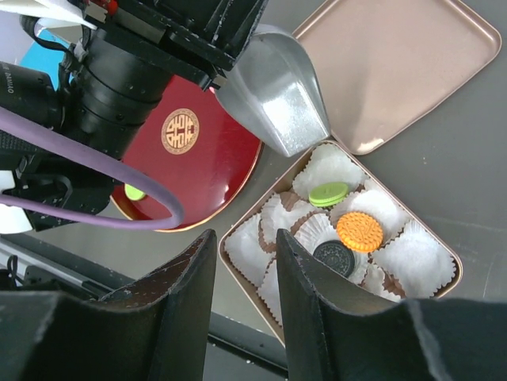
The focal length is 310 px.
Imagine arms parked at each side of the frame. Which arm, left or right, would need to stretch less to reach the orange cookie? right
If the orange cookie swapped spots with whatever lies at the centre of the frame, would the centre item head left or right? right
